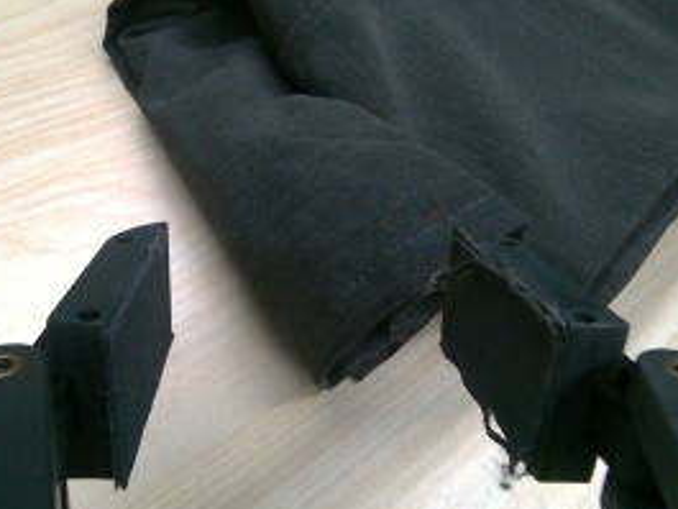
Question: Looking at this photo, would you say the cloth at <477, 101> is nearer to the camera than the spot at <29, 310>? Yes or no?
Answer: No

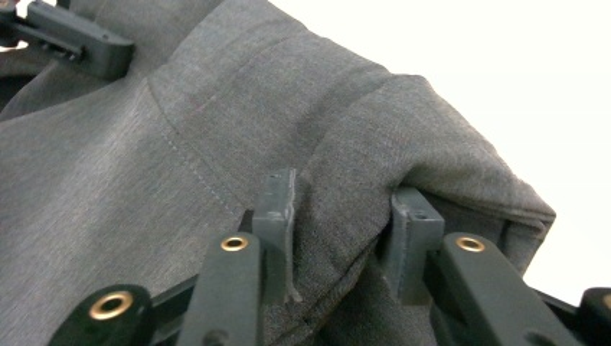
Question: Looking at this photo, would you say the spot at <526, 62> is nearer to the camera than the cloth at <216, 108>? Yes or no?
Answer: No

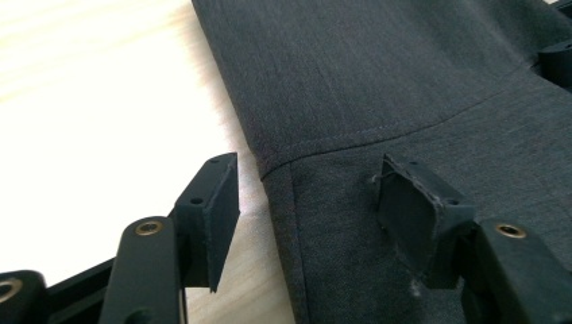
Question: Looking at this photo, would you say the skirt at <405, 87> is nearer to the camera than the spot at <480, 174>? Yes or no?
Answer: No

